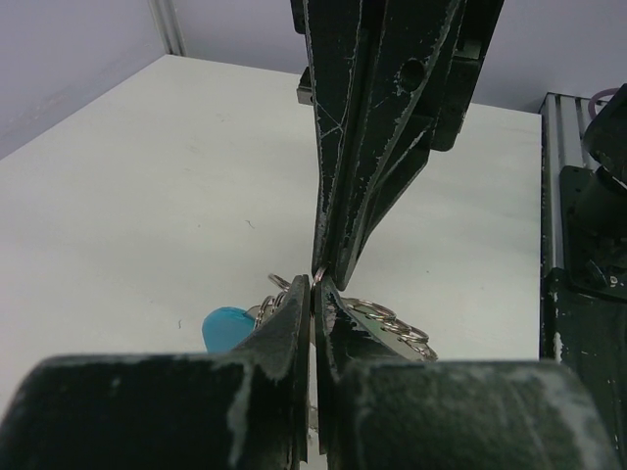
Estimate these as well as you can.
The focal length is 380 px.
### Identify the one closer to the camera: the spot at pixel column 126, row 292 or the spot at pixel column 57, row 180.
The spot at pixel column 126, row 292.

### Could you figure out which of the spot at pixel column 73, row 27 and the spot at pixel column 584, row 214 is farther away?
The spot at pixel column 73, row 27.

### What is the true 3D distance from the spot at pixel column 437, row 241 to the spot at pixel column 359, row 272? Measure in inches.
Approx. 3.8 inches.

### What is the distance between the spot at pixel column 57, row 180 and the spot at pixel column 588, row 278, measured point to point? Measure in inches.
Approx. 24.5 inches.

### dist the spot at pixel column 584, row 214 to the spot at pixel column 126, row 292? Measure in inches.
Approx. 18.7 inches.

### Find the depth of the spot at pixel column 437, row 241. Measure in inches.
Approx. 16.2 inches.

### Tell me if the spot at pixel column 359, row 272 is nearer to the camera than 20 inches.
Yes.

